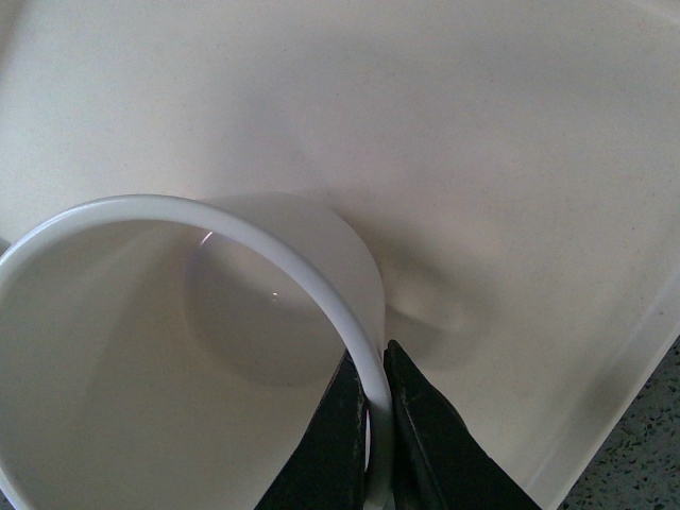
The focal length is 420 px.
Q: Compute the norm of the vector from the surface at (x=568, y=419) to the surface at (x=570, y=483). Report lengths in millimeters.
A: Around 23 mm, point to point.
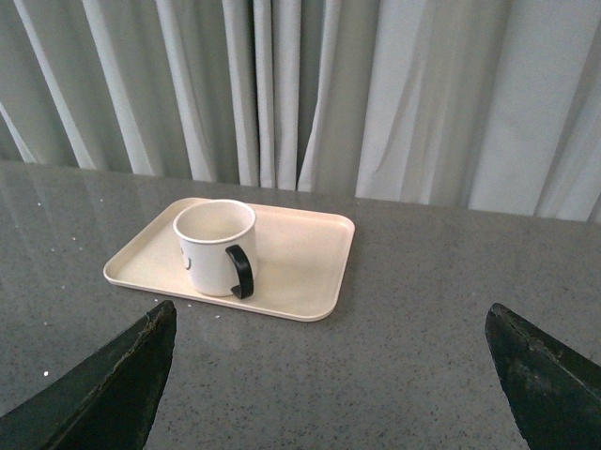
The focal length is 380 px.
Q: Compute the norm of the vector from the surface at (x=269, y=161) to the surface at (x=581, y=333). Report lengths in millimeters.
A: Around 508 mm, point to point.
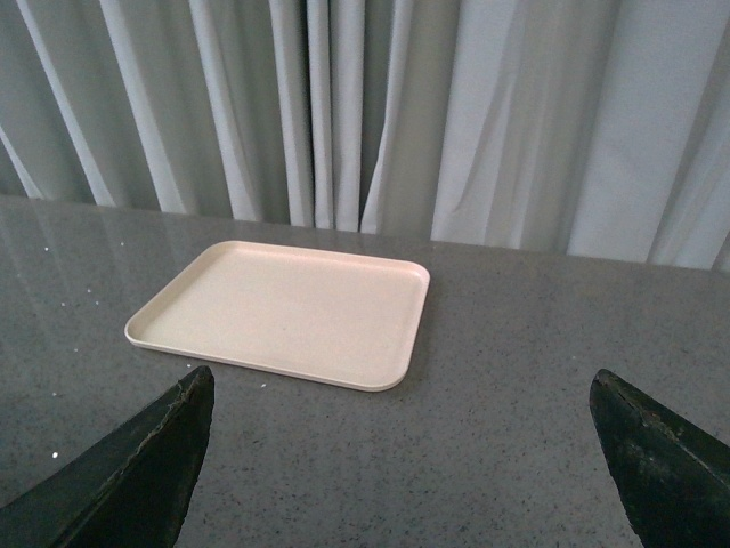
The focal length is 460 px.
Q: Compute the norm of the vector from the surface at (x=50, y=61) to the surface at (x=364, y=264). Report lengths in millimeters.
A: Around 550 mm, point to point.
